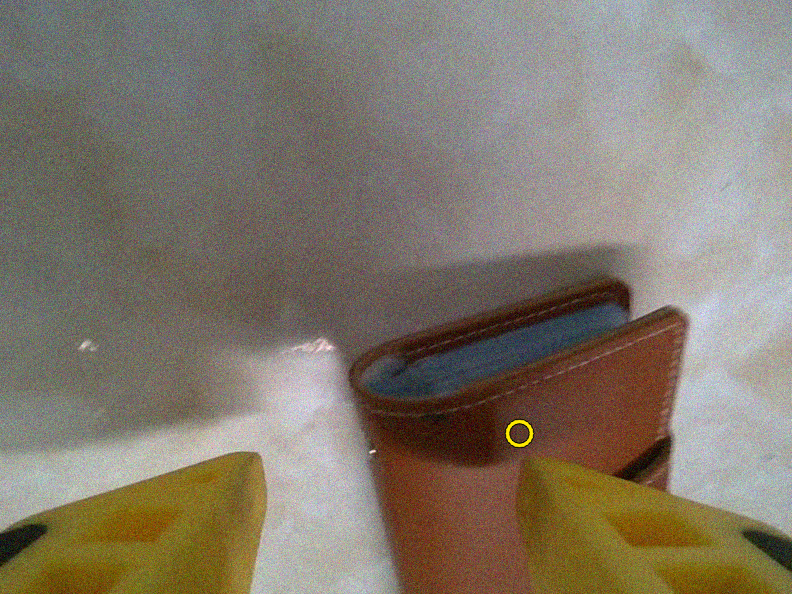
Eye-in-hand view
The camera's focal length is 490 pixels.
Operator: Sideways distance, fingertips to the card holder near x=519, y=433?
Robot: Right by 1.0 inches
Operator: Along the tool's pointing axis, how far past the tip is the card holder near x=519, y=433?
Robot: 0.3 inches
